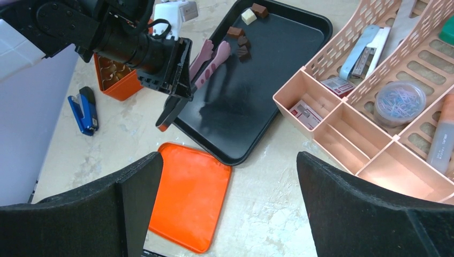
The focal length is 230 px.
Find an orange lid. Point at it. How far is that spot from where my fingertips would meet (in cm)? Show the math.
Where the fingertips would meet: pixel (229, 156), depth ≈ 15.0 cm
Orange lid: pixel (196, 176), depth ≈ 48.0 cm
Forward = object depth - fingertip depth = 48.0 - 15.0 = 33.0 cm
Right of the fingertips ≈ -7.1 cm
Down from the fingertips ≈ 7.5 cm
Distance = sqrt(forward^2 + right^2 + down^2) = sqrt(33.0^2 + (-7.1)^2 + 7.5^2) = 34.6 cm
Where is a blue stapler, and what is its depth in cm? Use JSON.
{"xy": [82, 104], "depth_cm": 64.5}
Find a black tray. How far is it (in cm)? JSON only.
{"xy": [227, 116], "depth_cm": 49.1}
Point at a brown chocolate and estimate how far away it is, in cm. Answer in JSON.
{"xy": [260, 10], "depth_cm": 50.3}
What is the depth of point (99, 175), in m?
0.590
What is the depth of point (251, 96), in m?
0.482
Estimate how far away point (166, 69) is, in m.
0.376
